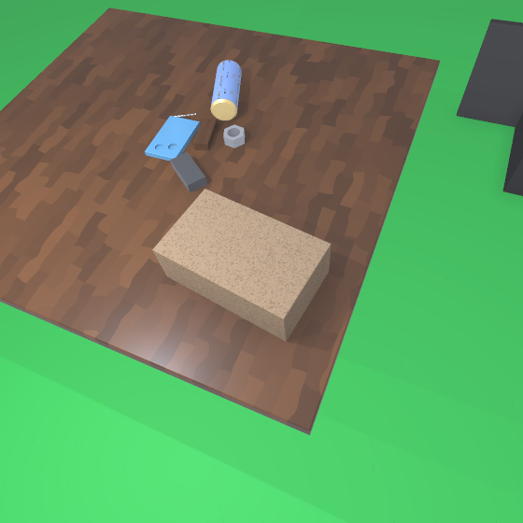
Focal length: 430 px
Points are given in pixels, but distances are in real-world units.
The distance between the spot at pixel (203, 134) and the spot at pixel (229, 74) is 14.9 cm.
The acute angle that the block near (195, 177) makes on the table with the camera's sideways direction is 59 degrees.
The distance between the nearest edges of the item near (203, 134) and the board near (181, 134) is 0.7 cm.
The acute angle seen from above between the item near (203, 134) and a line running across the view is 79 degrees.
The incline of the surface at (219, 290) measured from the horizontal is 89 degrees.
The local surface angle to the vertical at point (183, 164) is 90 degrees.
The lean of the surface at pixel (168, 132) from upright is 90 degrees.
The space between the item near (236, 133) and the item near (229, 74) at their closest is 3.2 cm.
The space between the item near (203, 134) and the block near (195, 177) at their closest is 2.7 cm.
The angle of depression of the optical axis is 58 degrees.
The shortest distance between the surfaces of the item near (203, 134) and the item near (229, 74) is 1.1 cm.
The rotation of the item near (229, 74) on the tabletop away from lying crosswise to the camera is 87 degrees.
